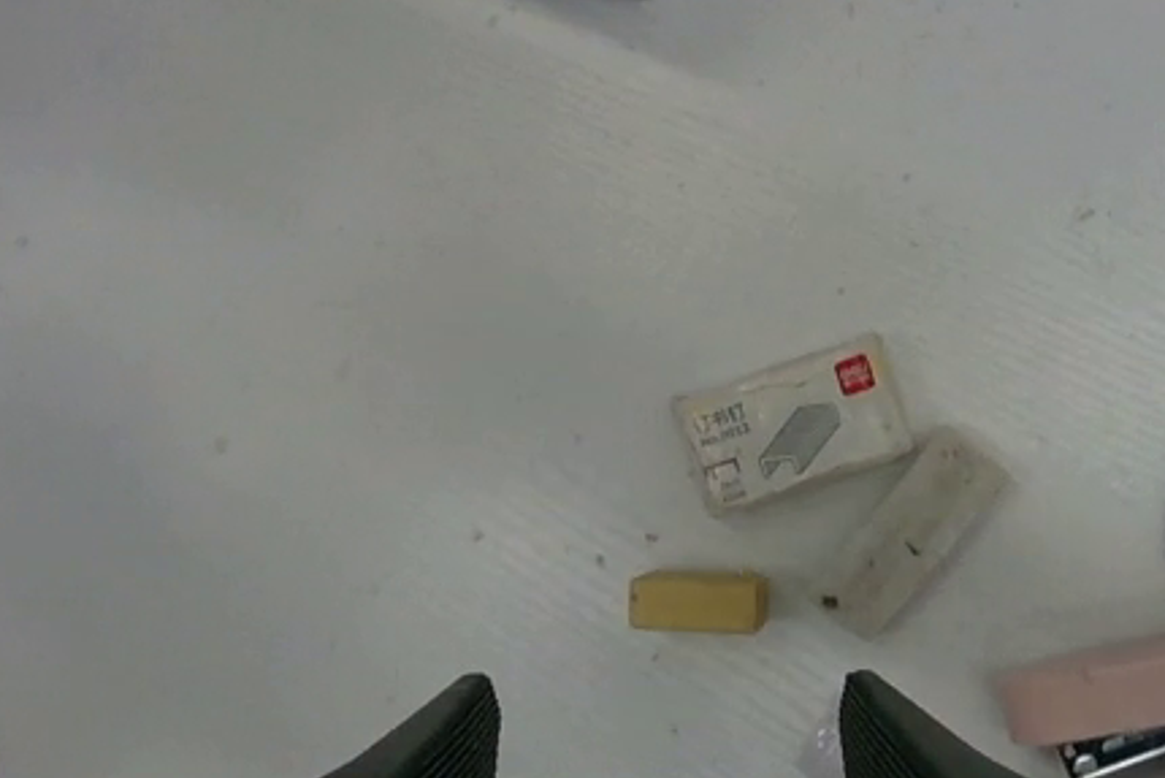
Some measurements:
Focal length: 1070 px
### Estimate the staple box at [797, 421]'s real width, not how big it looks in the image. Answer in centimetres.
~3.0 centimetres

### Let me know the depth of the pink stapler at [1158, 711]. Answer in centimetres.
~23.7 centimetres

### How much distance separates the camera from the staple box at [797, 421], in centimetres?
~25.8 centimetres

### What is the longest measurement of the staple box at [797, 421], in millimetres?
~52 millimetres

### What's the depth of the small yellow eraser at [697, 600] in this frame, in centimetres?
~26.3 centimetres

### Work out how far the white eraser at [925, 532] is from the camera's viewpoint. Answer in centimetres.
~25.8 centimetres

